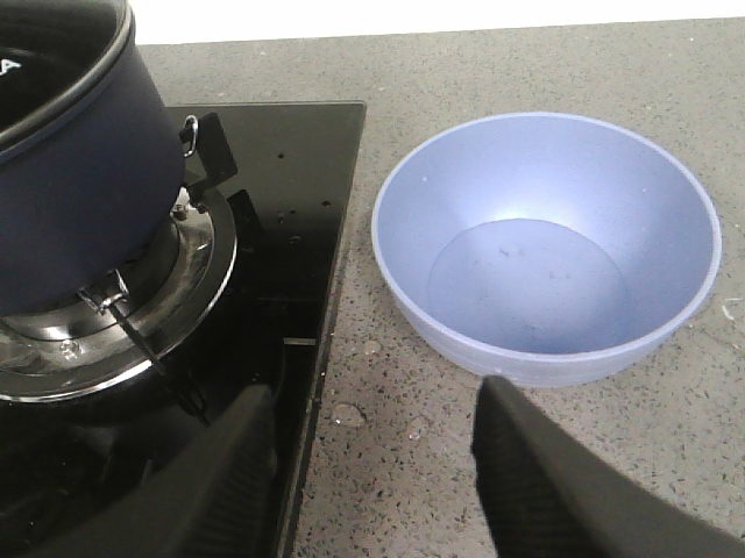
Because of the burner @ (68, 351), which side of the frame is the safe lane, left or right?
right

If this image were displayed normally, would the burner show up on the left or right half?
left

